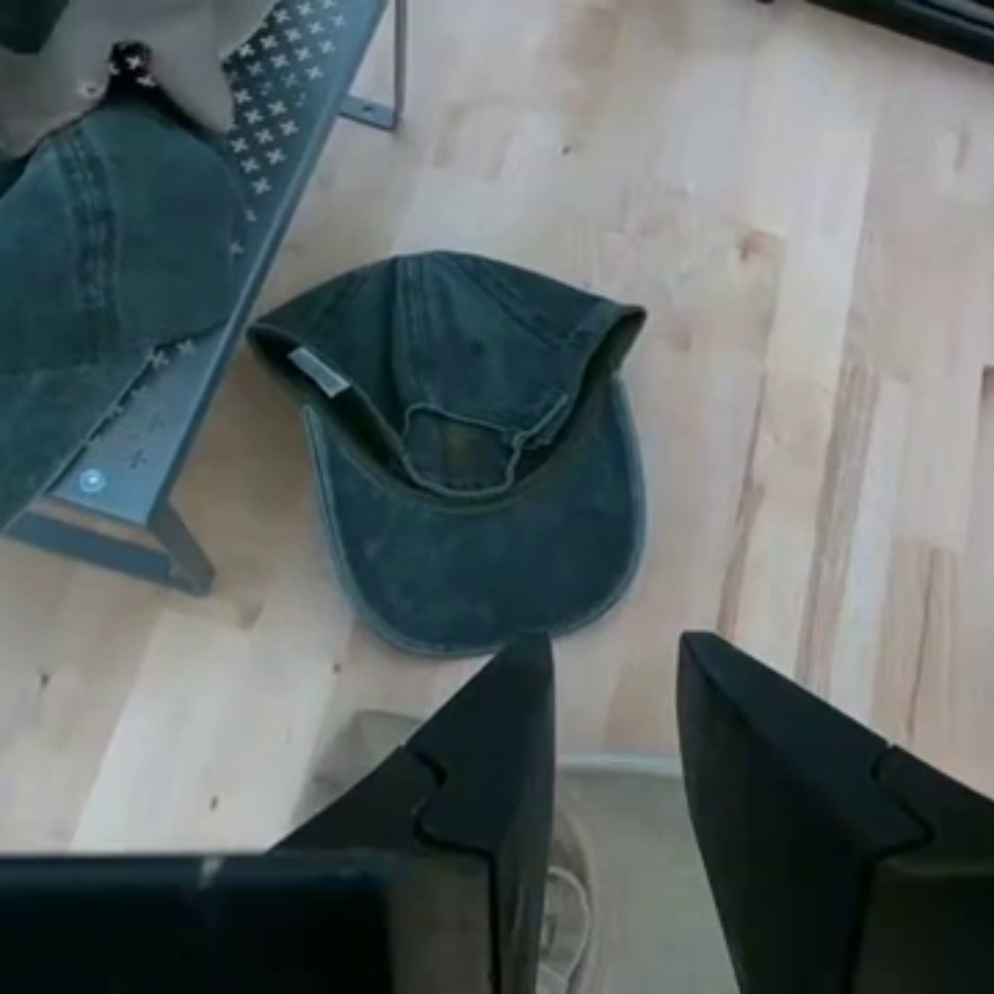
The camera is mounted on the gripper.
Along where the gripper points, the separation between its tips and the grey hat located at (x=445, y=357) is 39.9 centimeters.
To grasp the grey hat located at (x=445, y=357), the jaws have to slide left.
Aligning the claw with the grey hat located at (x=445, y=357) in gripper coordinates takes 5.8 centimeters to the left and 3.7 centimeters down.
